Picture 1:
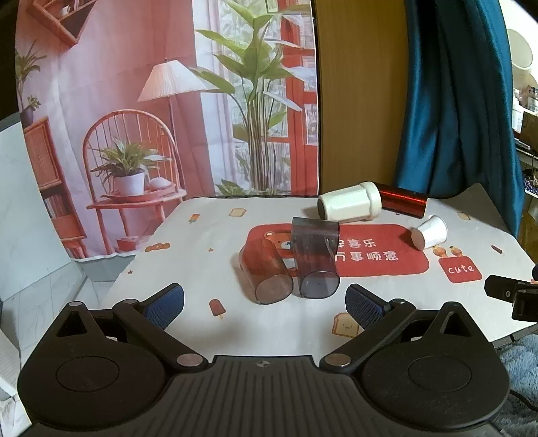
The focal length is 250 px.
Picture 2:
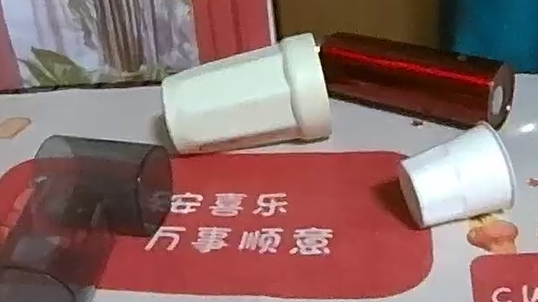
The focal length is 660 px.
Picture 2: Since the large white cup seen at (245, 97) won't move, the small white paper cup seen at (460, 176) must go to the left in the image to meet it.
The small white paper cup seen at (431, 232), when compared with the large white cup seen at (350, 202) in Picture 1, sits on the right.
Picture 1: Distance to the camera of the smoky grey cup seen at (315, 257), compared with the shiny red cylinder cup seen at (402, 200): closer.
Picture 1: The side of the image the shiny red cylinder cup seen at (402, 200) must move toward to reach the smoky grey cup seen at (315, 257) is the left.
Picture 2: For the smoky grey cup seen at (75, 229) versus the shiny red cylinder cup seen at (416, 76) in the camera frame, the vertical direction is down.
